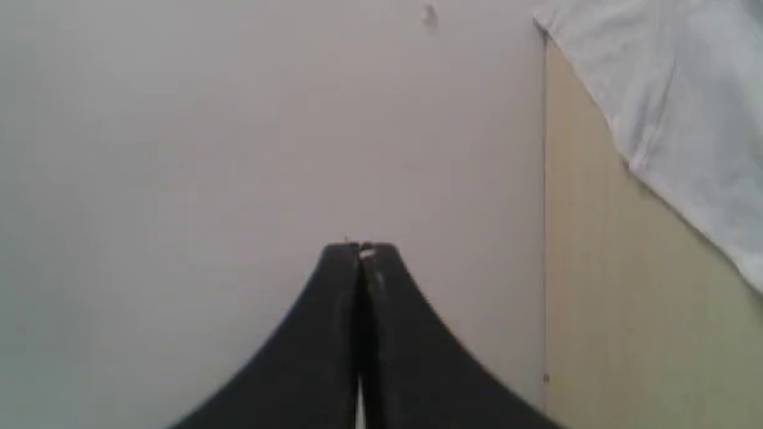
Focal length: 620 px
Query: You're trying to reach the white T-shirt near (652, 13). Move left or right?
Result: right
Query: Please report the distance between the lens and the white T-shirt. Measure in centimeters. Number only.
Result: 48.1
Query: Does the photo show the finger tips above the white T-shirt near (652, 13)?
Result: no
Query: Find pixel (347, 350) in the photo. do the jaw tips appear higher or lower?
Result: higher
